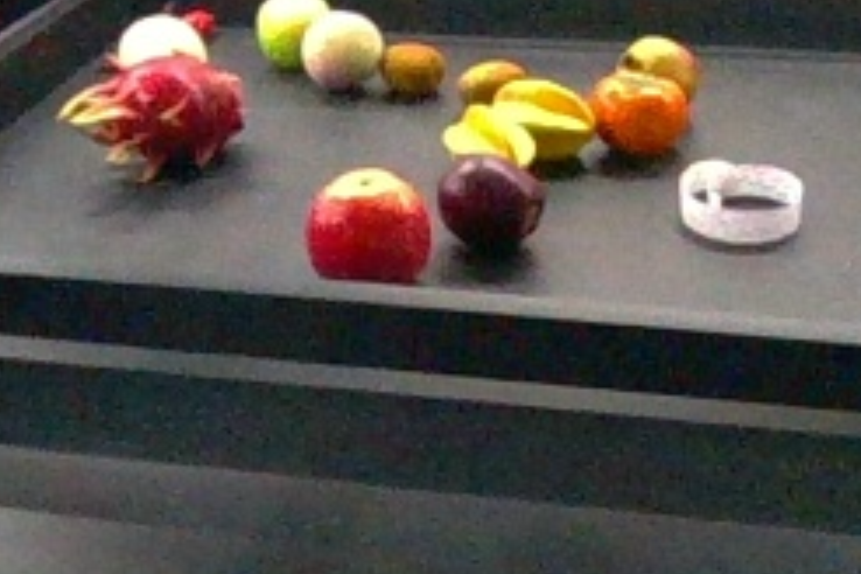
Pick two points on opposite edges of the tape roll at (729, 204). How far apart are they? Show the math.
Actual size ≈ 10.1 cm
Opposite edges: (680, 203), (799, 203)
Apparent size = 799 - 680 = 119 px
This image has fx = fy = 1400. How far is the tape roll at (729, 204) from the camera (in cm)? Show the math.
Depth = focal length × actual size / apparent size = 1400 × 10.1 / 119 = 118.8 cm
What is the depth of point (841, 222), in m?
1.180
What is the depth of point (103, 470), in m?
0.882
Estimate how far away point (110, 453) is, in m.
0.894
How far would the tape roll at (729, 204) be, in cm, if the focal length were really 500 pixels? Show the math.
Depth = focal length × actual size / apparent size = 500 × 10.1 / 119 = 42.4 cm
